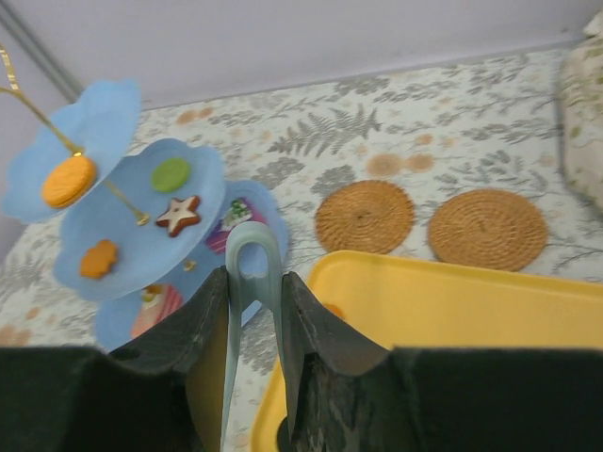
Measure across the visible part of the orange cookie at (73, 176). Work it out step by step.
Actual size ≈ 4.6 cm
Opposite edges: (47, 203), (90, 160)
Size in pixels = sqrt((90 - 47)^2 + (203 - 160)^2) = 61 px
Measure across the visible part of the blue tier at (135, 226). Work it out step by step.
Actual size ≈ 19.8 cm
Opposite edges: (71, 287), (217, 151)
Size in pixels = sqrt((217 - 71)^2 + (287 - 151)^2) = 200 px
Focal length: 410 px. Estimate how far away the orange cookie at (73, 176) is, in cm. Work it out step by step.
Distance from the camera = focal length * actual size / size in pixels = 410 * 4.6 / 61 = 30.9 cm
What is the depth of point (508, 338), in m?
0.322
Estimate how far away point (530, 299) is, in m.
0.332
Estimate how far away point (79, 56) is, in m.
0.761
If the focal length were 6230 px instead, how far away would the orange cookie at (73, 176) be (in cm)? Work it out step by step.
Distance from the camera = focal length * actual size / size in pixels = 6230 * 4.6 / 61 = 469.8 cm
